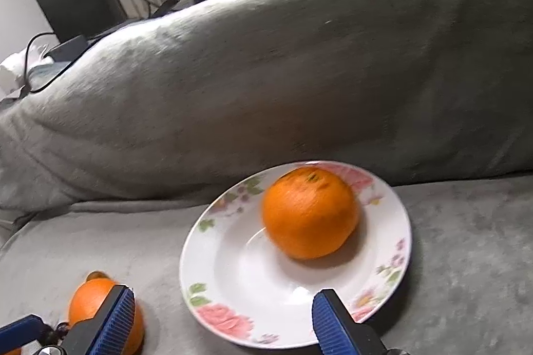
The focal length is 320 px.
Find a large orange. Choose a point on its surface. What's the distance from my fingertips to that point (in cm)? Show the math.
Where the fingertips would meet: pixel (223, 298), depth ≈ 12.9 cm
Large orange: pixel (310, 212), depth ≈ 20.8 cm
Forward = object depth − fingertip depth = 20.8 − 12.9 = 7.9 cm
Right of the fingertips ≈ 6.0 cm
Down from the fingertips ≈ -3.6 cm
Total distance = √(forward² + right² + down²) = √(7.9² + 6.0² + (-3.6)²) = 10.6 cm
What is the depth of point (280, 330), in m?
0.188
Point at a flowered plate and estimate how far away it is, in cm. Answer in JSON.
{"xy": [242, 289], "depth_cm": 24.0}
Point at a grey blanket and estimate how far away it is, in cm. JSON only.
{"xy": [422, 68], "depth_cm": 18.2}
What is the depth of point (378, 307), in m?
0.162
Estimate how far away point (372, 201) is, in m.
0.230
